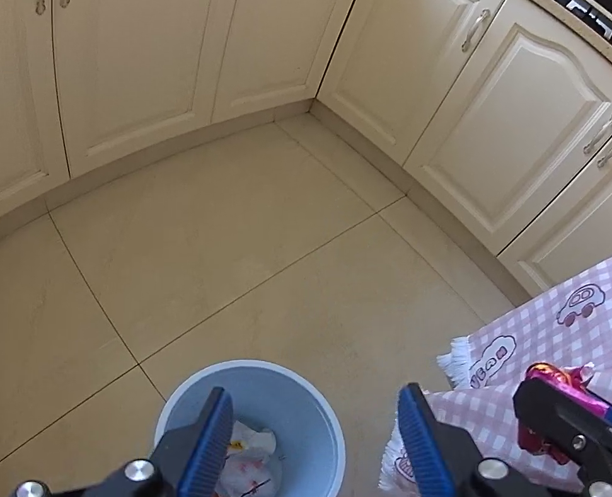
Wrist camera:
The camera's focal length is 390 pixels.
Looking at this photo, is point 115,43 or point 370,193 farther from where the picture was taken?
point 370,193
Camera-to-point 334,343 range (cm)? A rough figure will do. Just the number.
87
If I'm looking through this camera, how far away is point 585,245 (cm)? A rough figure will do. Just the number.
86
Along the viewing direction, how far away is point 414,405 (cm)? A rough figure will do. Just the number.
10
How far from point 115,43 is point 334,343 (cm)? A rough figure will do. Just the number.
83
